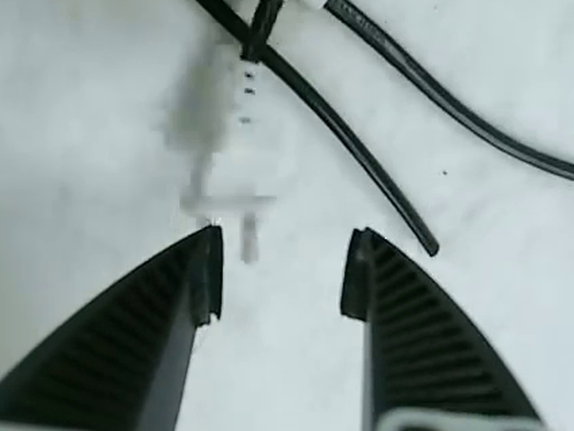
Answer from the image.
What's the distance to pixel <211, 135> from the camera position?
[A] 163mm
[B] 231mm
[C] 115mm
[A]

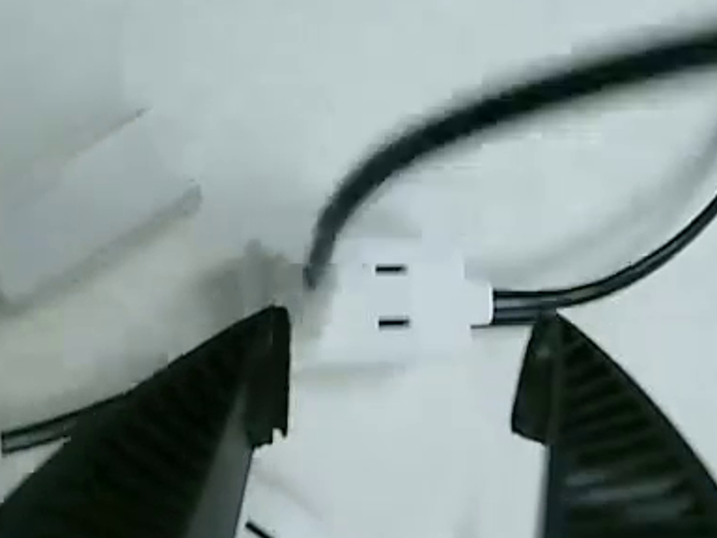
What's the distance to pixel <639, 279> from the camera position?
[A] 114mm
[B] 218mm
[B]

